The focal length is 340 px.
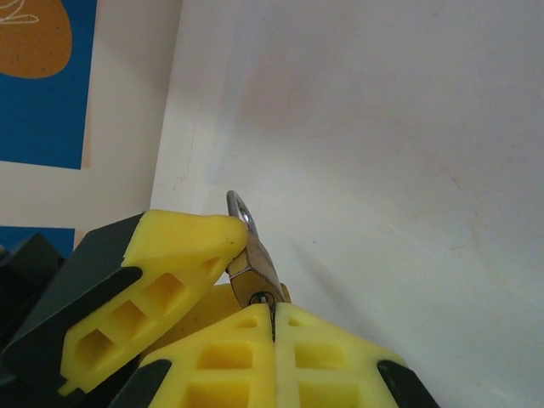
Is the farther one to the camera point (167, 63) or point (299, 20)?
point (167, 63)

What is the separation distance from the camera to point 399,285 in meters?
0.160

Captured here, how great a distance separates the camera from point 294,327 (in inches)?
3.04

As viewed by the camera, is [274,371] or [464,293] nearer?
[274,371]

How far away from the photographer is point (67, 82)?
572 mm

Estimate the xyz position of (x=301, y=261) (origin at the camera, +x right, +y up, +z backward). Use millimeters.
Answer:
(21, -39, -227)

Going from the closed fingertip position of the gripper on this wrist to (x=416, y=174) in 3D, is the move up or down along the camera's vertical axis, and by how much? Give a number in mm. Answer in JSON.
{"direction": "up", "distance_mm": 47}

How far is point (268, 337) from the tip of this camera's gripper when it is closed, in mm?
22

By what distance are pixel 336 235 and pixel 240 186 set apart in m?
0.141

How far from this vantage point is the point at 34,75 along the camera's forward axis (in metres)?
0.549

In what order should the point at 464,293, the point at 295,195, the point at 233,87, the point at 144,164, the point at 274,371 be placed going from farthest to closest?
the point at 144,164 → the point at 233,87 → the point at 295,195 → the point at 464,293 → the point at 274,371

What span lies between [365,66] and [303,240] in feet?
0.375

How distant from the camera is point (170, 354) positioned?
0.216ft

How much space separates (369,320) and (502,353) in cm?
6.3

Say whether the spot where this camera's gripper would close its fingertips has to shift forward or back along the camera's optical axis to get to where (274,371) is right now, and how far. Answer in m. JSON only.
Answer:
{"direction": "back", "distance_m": 0.034}

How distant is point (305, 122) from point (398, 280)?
0.126 metres

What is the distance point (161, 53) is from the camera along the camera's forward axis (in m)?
0.620

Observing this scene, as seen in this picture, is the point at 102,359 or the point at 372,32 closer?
the point at 102,359

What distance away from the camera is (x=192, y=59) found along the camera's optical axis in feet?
1.610

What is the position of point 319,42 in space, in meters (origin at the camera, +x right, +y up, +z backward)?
(0.034, 0.112, -0.230)

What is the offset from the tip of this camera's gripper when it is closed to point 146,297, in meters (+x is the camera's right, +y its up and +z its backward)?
(-0.038, 0.006, -0.006)

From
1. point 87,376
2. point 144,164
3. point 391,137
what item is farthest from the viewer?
point 144,164

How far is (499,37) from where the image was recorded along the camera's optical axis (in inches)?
5.09

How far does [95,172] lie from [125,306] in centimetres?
62.4

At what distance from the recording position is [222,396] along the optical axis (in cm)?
6.0

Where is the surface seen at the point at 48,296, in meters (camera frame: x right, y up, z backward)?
(-0.064, -0.027, -0.095)

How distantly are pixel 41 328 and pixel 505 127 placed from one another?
0.166m
